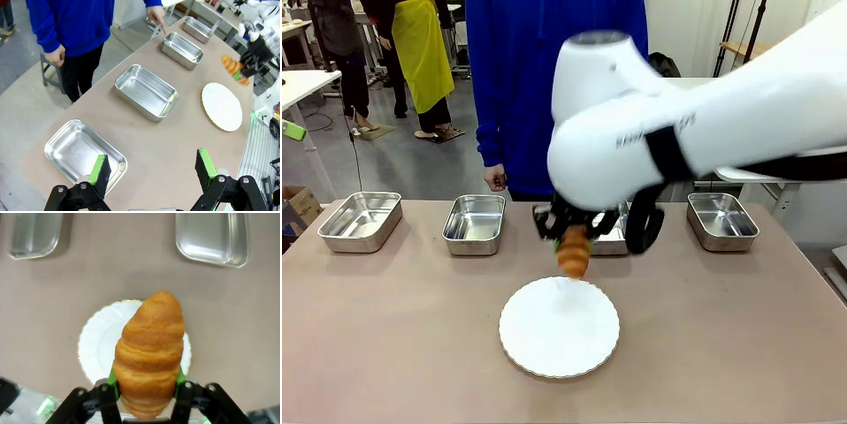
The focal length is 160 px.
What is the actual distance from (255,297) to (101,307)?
0.886 feet

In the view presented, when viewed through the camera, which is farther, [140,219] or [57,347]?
[57,347]

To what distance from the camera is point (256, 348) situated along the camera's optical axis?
0.25 m

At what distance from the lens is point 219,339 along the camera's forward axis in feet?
0.85

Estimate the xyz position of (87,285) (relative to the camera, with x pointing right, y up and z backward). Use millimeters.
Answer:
(-85, 64, -255)

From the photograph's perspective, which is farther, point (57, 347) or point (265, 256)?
point (57, 347)

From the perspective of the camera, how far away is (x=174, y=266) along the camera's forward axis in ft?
0.75

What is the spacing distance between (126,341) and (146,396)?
0.04 m

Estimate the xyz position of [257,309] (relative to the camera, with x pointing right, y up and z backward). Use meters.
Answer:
(0.217, 0.024, -0.230)

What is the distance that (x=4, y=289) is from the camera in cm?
28.2

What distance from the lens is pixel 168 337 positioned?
106 millimetres

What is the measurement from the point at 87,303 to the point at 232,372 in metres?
0.30

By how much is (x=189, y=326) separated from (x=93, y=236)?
8.72 inches

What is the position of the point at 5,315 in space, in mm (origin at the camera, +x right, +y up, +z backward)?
(-333, 20, -304)

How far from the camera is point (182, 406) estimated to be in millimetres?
82

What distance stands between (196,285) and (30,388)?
1.550 ft

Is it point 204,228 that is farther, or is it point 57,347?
point 57,347

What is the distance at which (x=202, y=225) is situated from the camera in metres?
0.20

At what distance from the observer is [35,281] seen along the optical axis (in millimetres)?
267

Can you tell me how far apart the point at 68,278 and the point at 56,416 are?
238 mm

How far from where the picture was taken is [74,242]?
240 mm
